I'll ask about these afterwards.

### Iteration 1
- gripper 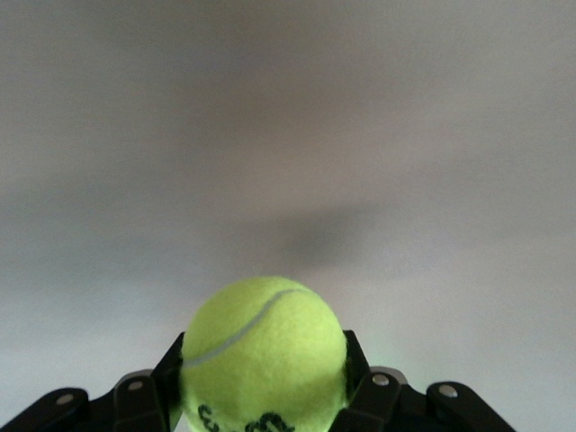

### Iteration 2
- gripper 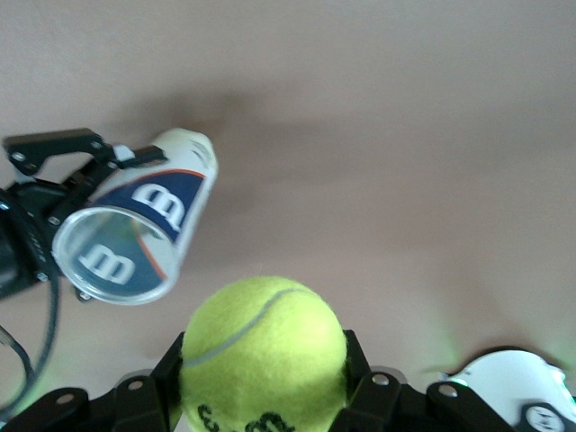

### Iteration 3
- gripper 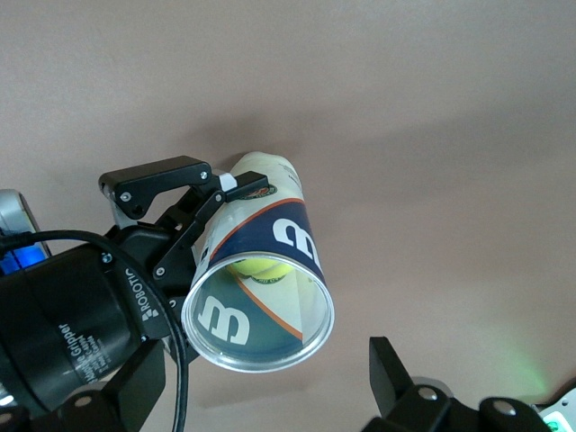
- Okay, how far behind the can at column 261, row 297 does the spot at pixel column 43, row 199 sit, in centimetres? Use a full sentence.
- How much farther the spot at pixel column 43, row 199 is than the can at column 261, row 297 from the camera: 16 cm.
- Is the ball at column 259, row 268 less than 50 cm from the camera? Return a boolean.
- True
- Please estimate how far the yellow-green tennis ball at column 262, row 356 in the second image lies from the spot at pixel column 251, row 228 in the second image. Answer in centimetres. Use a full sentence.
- In the real scene, the yellow-green tennis ball at column 262, row 356 in the second image and the spot at pixel column 251, row 228 in the second image are separated by 37 cm, point to point.
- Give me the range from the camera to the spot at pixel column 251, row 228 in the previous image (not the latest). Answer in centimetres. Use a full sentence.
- The spot at pixel column 251, row 228 in the previous image (not the latest) is at a depth of 47 cm.
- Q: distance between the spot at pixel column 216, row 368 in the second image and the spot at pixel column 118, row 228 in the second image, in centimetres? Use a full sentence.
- Measured in 3D, the distance from the spot at pixel column 216, row 368 in the second image to the spot at pixel column 118, row 228 in the second image is 20 cm.
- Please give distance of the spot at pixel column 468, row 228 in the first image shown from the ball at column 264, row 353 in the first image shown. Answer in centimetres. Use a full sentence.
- distance from the spot at pixel column 468, row 228 in the first image shown to the ball at column 264, row 353 in the first image shown is roughly 14 cm
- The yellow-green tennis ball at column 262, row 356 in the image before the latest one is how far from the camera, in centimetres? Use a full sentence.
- Along the camera's viewing axis, the yellow-green tennis ball at column 262, row 356 in the image before the latest one is 11 cm out.
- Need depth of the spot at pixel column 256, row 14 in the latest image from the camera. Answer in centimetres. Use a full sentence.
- As far as I can tell, the spot at pixel column 256, row 14 in the latest image is 31 cm from the camera.
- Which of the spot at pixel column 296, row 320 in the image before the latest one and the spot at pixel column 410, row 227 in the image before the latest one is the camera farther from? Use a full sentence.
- Comparing the spot at pixel column 410, row 227 in the image before the latest one and the spot at pixel column 296, row 320 in the image before the latest one, the more distant object is the spot at pixel column 410, row 227 in the image before the latest one.
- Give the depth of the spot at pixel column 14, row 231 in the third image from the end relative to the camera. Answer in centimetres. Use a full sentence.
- The distance from the camera to the spot at pixel column 14, row 231 in the third image from the end is 18 cm.
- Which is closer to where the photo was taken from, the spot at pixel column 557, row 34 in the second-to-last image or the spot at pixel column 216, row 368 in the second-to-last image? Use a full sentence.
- Looking at the spot at pixel column 557, row 34 in the second-to-last image and the spot at pixel column 216, row 368 in the second-to-last image, the camera sits closer to the spot at pixel column 216, row 368 in the second-to-last image.
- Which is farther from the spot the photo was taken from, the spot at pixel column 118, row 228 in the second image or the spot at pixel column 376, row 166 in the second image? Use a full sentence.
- Of the two, the spot at pixel column 118, row 228 in the second image and the spot at pixel column 376, row 166 in the second image, the farther is the spot at pixel column 376, row 166 in the second image.
